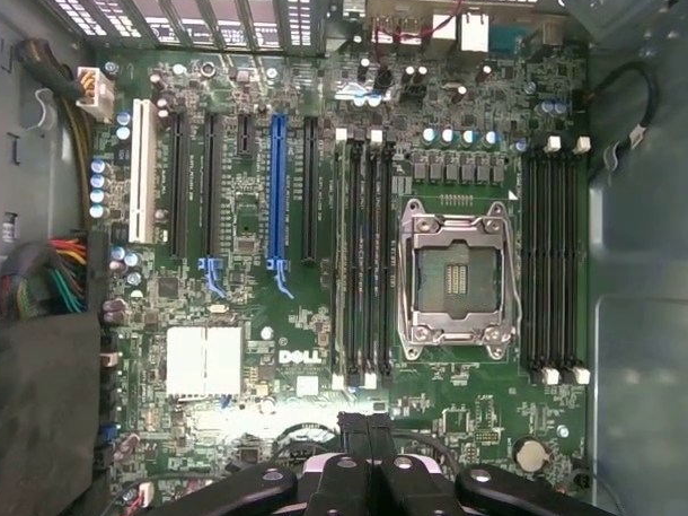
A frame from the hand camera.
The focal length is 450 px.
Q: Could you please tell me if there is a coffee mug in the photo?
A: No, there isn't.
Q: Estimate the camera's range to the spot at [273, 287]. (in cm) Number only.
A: 28.4
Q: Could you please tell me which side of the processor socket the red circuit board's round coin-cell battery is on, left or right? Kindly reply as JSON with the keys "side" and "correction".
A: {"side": "right", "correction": "The circuit board is green, not red; its coin-cell battery is below and to the right of the socket."}
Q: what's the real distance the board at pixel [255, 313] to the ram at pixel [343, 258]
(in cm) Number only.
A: 6.6
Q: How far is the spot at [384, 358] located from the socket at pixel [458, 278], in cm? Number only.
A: 7.1
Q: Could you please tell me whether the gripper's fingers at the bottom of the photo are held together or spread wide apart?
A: The gripper's fingers are held close together.
